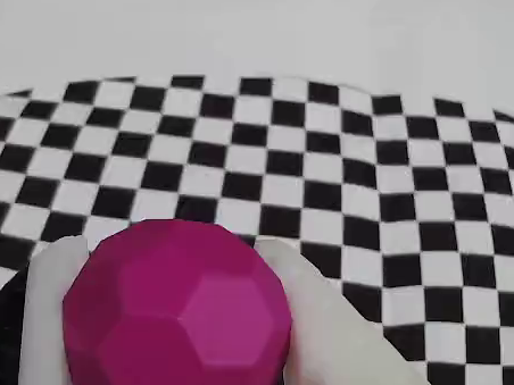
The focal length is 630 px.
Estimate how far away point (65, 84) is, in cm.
37.4
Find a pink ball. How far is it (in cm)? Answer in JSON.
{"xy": [179, 317], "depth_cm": 8.3}
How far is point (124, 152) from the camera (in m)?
0.33
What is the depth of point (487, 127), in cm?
34.1
